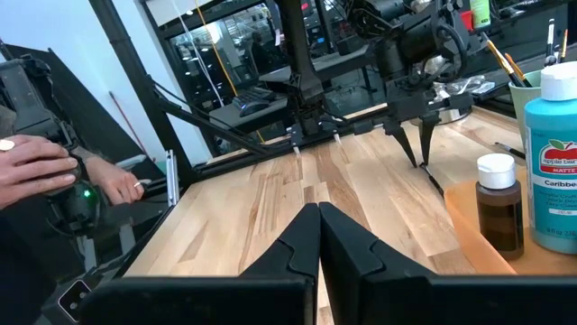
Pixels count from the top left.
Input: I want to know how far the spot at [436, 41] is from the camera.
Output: From where the picture was taken, the spot at [436, 41] is about 37cm away.
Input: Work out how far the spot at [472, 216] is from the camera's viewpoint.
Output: The spot at [472, 216] sits 29cm from the camera.
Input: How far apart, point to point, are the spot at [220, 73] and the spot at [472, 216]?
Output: Measured in 3D, the distance from the spot at [220, 73] to the spot at [472, 216] is 360cm.
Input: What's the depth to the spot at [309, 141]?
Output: The z-distance from the camera to the spot at [309, 141] is 75cm.
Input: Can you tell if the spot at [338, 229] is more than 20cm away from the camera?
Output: no
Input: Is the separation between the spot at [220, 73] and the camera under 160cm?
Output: no
